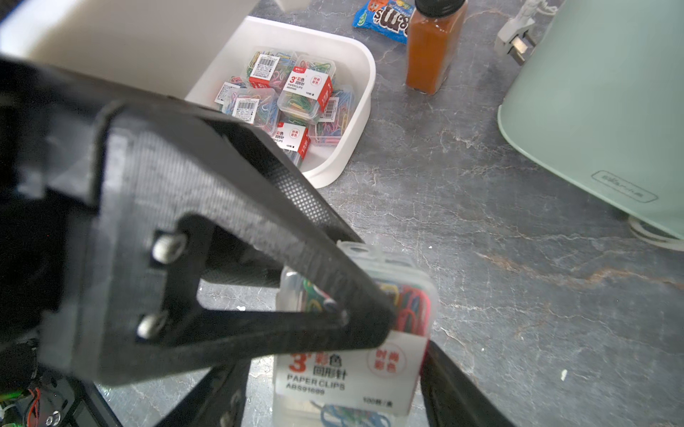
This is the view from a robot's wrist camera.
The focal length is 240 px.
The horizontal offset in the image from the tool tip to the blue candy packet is 6.1 centimeters right.
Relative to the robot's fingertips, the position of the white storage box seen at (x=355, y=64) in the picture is higher.
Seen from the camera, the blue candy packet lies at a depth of 31.8 centimeters.
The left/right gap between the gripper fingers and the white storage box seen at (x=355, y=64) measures 2.0 centimeters right.
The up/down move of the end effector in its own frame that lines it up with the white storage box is 10.8 centimeters up.
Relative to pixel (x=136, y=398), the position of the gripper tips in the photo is higher.
